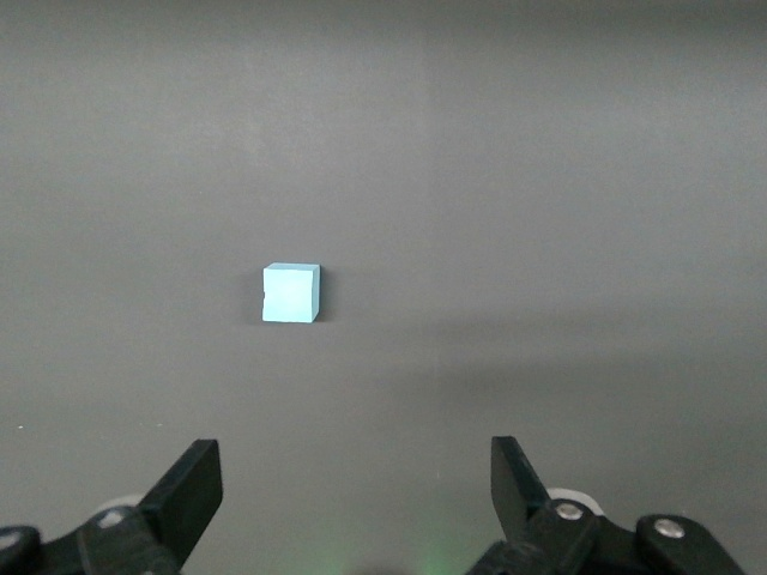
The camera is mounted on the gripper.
1. Given the gripper's current pointing direction, how far ahead of the fingertips is the light blue block seen at column 291, row 284?
37.5 cm
2. gripper to the light blue block seen at column 291, row 284: go left or go right?
Left
